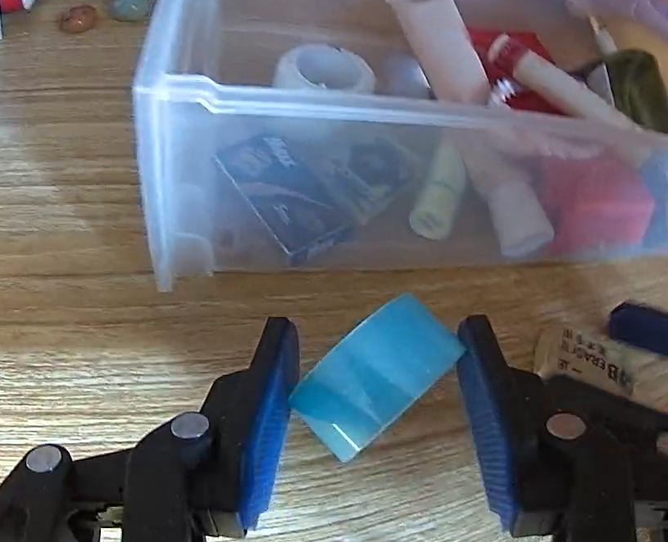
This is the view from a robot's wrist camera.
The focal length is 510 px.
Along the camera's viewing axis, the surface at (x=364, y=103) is 10 cm out.
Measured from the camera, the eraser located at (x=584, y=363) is 16 cm away.
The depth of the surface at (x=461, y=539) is 13 cm.
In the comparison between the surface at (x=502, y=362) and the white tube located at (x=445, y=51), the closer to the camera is the surface at (x=502, y=362).
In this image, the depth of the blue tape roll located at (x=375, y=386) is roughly 10 cm.
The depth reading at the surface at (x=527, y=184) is 14 cm.
